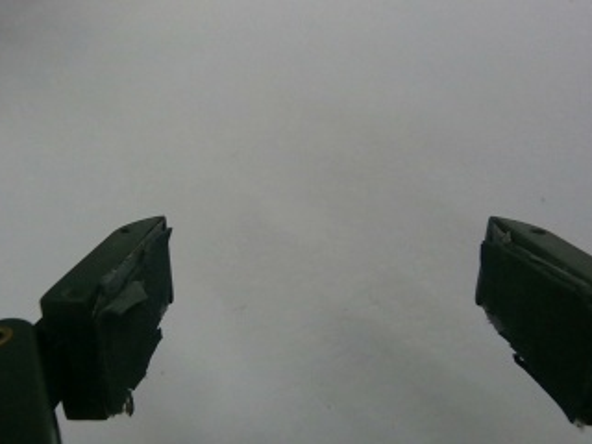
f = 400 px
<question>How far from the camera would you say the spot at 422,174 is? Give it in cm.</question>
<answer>18.5cm</answer>
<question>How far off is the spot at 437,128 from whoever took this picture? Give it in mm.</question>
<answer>197mm</answer>
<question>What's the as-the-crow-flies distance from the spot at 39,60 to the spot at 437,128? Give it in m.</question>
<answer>0.262m</answer>
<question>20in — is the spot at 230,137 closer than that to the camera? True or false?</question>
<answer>true</answer>
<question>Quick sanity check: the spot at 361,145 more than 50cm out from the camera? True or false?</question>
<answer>false</answer>
